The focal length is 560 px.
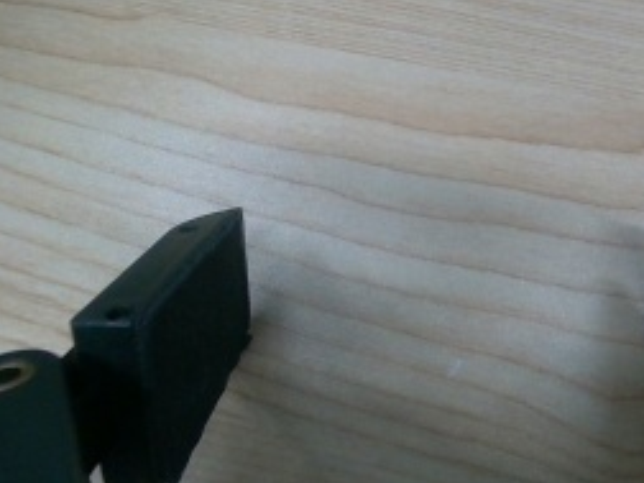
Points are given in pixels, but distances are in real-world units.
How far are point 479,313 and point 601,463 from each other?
32mm

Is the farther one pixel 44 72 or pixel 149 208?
pixel 44 72

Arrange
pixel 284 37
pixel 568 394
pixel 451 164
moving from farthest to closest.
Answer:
pixel 284 37 → pixel 451 164 → pixel 568 394

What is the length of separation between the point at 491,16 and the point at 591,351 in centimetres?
8.7

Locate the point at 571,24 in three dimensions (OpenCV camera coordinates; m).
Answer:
(0.063, -0.055, 0.132)

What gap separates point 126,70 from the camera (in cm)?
14.0

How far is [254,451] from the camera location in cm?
9.8

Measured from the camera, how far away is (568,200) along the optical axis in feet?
0.362

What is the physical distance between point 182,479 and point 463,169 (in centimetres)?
7.9

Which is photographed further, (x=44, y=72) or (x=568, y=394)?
(x=44, y=72)

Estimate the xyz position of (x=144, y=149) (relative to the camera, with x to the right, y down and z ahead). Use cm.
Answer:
(-3.9, -2.1, 12.9)

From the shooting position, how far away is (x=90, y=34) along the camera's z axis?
0.483 feet

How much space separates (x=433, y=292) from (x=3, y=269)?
0.280 feet

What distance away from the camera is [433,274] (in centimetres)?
10.7

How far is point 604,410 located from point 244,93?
0.102 m

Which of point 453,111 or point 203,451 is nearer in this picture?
point 203,451

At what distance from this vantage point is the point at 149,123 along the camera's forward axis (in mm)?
132

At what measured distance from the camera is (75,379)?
6.7 centimetres

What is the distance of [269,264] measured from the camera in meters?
0.112

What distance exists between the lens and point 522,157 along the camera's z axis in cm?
11.6

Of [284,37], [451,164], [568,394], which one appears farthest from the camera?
[284,37]

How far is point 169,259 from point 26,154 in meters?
0.074

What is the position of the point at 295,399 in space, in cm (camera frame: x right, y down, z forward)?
(-0.4, 2.8, 10.0)
